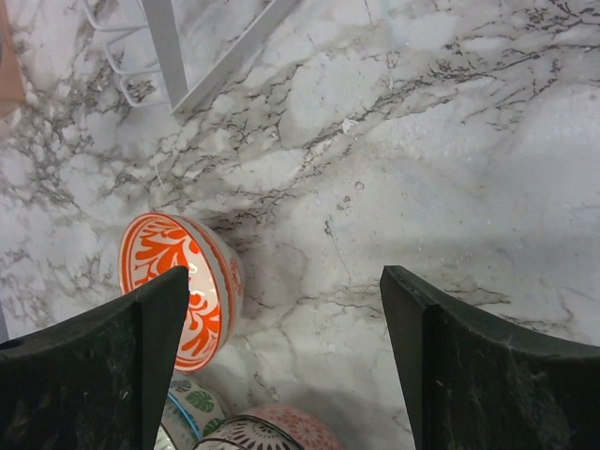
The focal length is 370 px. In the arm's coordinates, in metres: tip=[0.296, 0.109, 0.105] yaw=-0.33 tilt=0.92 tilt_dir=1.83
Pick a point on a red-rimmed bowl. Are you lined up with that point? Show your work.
Red-rimmed bowl: pixel (159, 243)
Spot straight below the gripper: (377, 237)
Offset right in the picture ≈ -0.167 m
Offset up in the picture ≈ -0.017 m
Picture right, in the arm's axes = (cos(yaw), sin(yaw)) = (cos(-0.33), sin(-0.33)) = (0.946, -0.324)
Picture up, in the arm's axes = (-sin(yaw), cos(yaw)) = (0.324, 0.946)
Move = offset right × picture right + offset up × picture up = -0.167 × (0.946, -0.324) + (-0.017) × (0.324, 0.946) = (-0.163, 0.038) m
Goal = tip + move = (0.296, 0.109) + (-0.163, 0.038) = (0.133, 0.147) m
Distance to move = √((-0.163)² + 0.038²) = 0.167 m
Lined up (within 0.02 m)? 0.167 ≥ 0.02, so no
